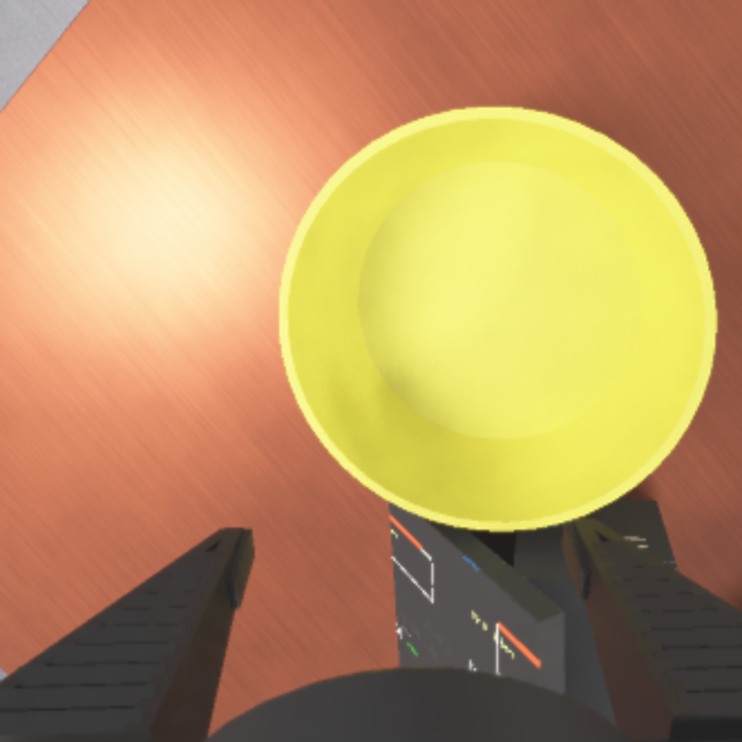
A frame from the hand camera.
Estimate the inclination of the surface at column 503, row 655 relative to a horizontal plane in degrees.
51
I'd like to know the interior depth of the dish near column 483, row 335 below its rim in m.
0.044
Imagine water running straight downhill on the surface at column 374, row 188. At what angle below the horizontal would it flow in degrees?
71
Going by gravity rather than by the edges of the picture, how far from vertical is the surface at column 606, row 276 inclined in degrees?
90
